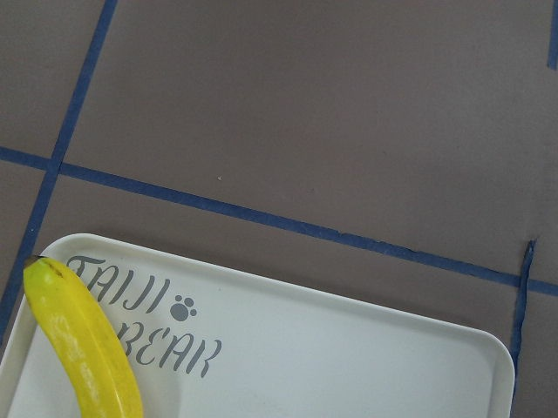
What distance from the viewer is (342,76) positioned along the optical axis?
1.182 ft

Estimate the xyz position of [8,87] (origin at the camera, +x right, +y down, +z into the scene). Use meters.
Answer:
(-0.221, -0.101, 0.329)

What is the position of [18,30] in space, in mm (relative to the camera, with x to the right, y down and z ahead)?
(-218, -152, 336)

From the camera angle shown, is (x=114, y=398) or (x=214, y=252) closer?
(x=114, y=398)

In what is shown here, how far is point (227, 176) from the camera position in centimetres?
33.7

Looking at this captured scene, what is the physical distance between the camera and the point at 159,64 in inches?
13.57

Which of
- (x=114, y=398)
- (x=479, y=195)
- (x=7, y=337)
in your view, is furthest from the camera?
(x=479, y=195)

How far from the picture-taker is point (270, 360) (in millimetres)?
317

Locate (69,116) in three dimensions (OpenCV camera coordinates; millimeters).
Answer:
(-171, -78, 330)

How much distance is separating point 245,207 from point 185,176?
2.19 inches

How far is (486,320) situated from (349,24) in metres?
0.286

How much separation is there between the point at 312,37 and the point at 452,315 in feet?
0.885

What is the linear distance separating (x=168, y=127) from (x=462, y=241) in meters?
0.268

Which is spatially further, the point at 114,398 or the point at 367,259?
the point at 367,259

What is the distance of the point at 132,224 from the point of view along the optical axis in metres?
0.323

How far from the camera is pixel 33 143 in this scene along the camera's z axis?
0.324m

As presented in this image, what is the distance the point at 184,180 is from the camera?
0.333 meters

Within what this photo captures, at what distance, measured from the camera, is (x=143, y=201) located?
0.327 metres

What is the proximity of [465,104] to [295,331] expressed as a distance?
0.253 meters

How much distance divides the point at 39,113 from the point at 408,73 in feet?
1.041

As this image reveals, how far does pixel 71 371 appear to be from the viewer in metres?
0.268

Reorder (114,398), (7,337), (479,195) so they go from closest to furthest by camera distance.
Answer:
(114,398), (7,337), (479,195)

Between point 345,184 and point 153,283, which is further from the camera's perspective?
point 345,184
